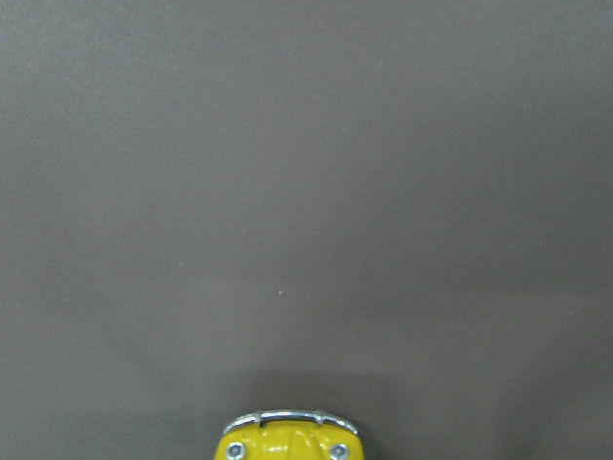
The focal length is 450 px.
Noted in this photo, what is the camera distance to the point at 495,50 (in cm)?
15.0

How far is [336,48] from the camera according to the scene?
0.153 metres

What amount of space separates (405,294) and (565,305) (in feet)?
0.175

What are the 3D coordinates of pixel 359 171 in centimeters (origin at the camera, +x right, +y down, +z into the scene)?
(1.8, -2.0, 15.4)

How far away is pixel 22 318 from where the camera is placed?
6.37 inches

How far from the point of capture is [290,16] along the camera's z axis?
6.04 inches

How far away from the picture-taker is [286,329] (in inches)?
6.18

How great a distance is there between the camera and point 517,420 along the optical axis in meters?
0.154

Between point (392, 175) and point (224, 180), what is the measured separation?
57 mm

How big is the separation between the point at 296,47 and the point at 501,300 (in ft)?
0.362

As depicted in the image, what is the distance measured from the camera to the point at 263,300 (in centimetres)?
15.7

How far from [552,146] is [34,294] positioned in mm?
186

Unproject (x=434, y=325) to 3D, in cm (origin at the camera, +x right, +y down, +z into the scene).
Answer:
(4.4, 3.2, 15.4)

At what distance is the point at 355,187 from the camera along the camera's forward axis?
15.4 centimetres

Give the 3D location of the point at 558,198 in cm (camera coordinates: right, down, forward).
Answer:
(8.4, -1.1, 15.1)

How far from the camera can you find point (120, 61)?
6.18 inches

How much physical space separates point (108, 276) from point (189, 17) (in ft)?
0.310

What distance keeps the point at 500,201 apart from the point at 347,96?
0.062m
